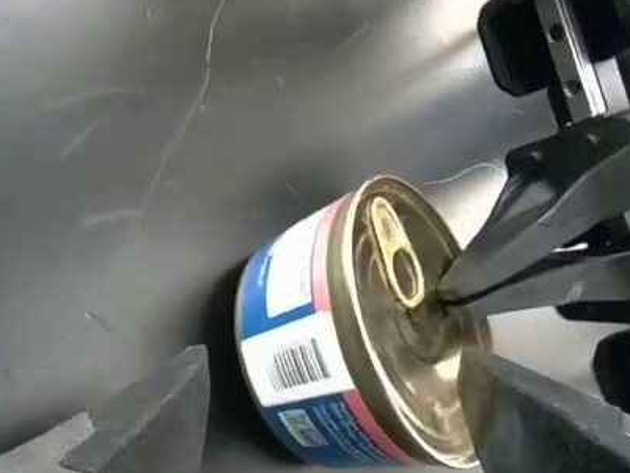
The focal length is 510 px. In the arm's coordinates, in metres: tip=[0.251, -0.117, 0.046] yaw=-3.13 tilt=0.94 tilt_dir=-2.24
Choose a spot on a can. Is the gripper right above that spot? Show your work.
Can: at (349, 330)
Spot straight below the gripper: (209, 390)
Gap right in the picture ≈ 0.009 m
Gap up in the picture ≈ 0.011 m
Picture right, in the arm's axes = (cos(yaw), sin(yaw)) = (cos(-3.13), sin(-3.13)) = (-1.000, -0.012)
Picture up, in the arm's axes = (-sin(yaw), cos(yaw)) = (0.012, -1.000)
Move = gap right × picture right + gap up × picture up = 0.009 × (-1.000, -0.012) + 0.011 × (0.012, -1.000) = (-0.009, -0.011) m
New position = tip + move = (0.251, -0.117) + (-0.009, -0.011) = (0.242, -0.128) m
Length of the move = √((-0.009)² + (-0.011)²) = 0.014 m
Lined up (within 0.02 m)? 0.014 < 0.02, so yes
